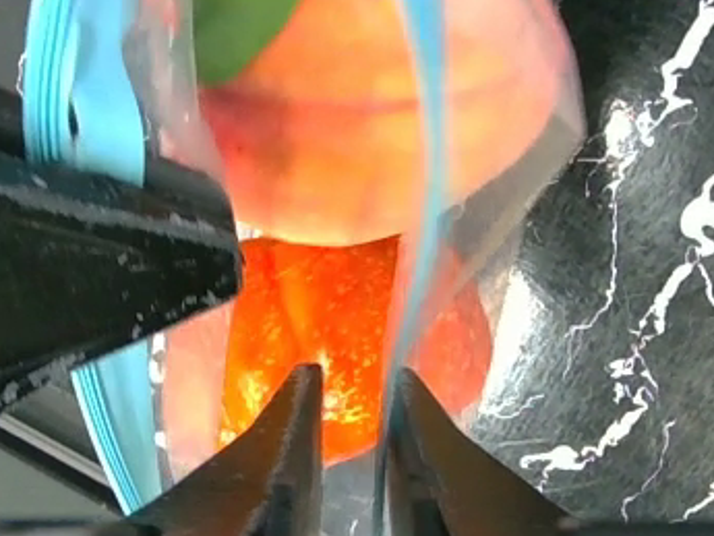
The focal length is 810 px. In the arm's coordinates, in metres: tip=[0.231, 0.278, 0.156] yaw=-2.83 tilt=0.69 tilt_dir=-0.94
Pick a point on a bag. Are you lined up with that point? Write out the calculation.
Bag: pixel (369, 21)
Where the gripper would land if lowered straight down: (461, 249)
Offset right in the image: about 0.001 m
Offset up in the image: about 0.065 m
Image right, in the arm's axes = (cos(yaw), sin(yaw)) = (cos(-2.83), sin(-2.83)) = (-0.952, -0.307)
Image up, in the arm's axes = (-sin(yaw), cos(yaw)) = (0.307, -0.952)
Move = offset right * image right + offset up * image up = 0.001 * (-0.952, -0.307) + 0.065 * (0.307, -0.952) = (0.019, -0.062) m
Goal = tip + move = (0.231, 0.278) + (0.019, -0.062) = (0.250, 0.216) m
Length of the move = sqrt(0.019^2 + (-0.062)^2) = 0.065 m
Lined up (within 0.02 m)? 0.065 >= 0.02, so no
